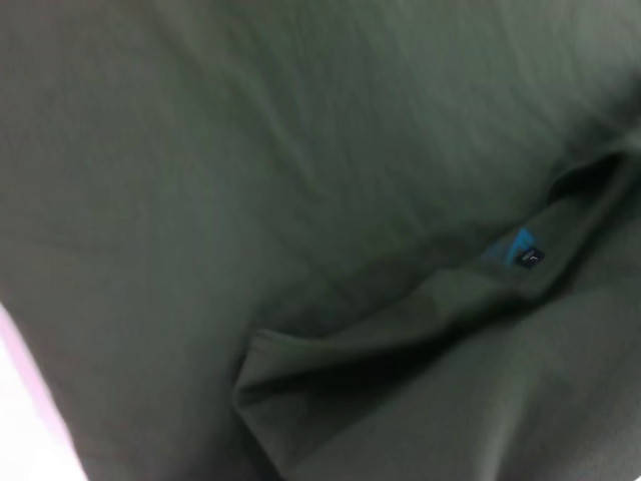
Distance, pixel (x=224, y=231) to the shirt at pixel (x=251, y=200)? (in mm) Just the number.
24

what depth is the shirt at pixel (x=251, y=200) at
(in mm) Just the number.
335

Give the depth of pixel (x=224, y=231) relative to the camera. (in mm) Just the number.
326

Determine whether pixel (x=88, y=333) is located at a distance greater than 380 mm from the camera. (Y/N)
N

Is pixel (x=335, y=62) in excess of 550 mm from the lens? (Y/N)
N

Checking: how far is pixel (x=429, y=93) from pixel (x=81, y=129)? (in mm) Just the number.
212

